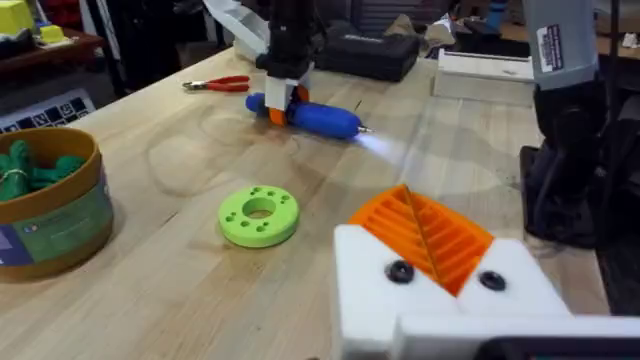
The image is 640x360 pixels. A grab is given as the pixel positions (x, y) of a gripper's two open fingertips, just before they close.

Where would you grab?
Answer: [[258, 218], [280, 256]]

